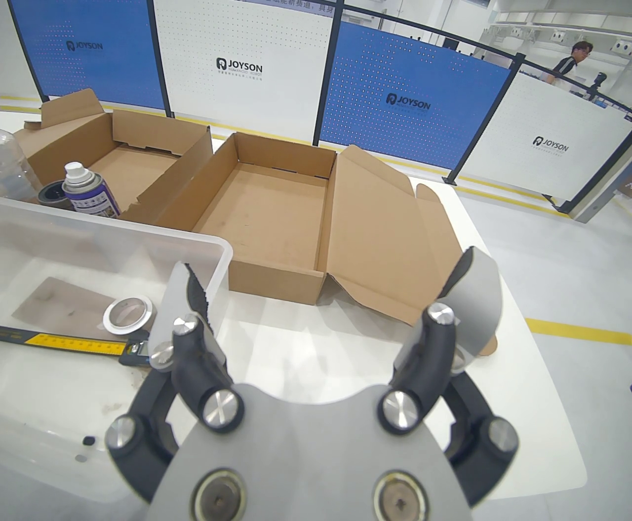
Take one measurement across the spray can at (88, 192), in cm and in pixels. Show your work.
True span ≈ 4.4 cm
Edges: (72, 203), (105, 182)
Apparent span = √((105 − 72)² + (203 − 182)²) = 39 px
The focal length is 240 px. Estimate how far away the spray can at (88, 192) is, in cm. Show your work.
Depth = focal length × true span ÷ apparent span = 240 × 4.4 ÷ 39 = 27.1 cm
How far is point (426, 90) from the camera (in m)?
1.946
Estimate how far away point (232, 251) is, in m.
0.228
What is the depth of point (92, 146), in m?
0.423
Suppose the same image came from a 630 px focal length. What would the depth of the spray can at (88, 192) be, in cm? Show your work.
Depth = focal length × true span ÷ apparent span = 630 × 4.4 ÷ 39 = 71.1 cm
